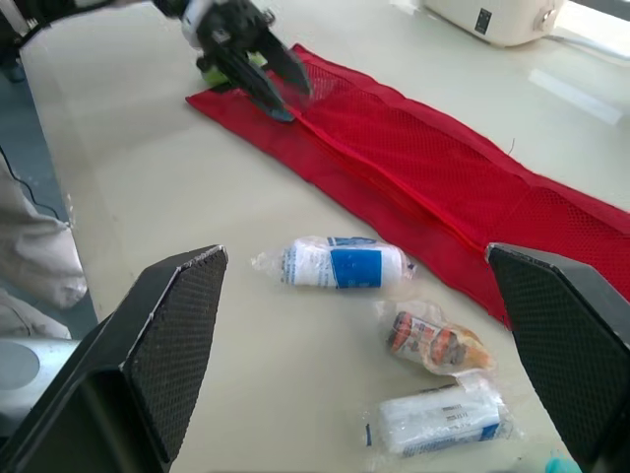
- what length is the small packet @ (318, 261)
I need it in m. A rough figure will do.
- 0.13 meters
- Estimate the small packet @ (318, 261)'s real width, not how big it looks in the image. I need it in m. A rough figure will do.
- 0.04 meters
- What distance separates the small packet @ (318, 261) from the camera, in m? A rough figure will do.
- 0.29 meters
